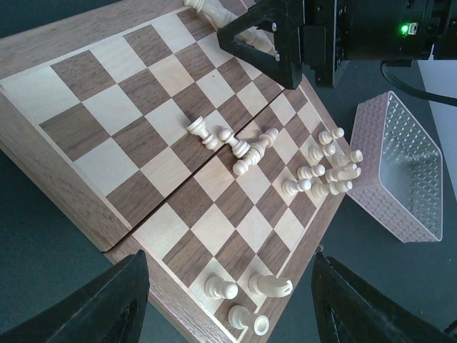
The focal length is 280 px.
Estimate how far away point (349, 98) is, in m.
0.44
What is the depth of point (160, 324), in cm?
20.8
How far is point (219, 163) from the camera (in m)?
0.24
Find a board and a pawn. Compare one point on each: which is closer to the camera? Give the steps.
Board: at (230, 226), depth ≈ 23.5 cm
Pawn: at (241, 319), depth ≈ 20.6 cm
Comparison: 20.6 < 23.5
Closer: pawn
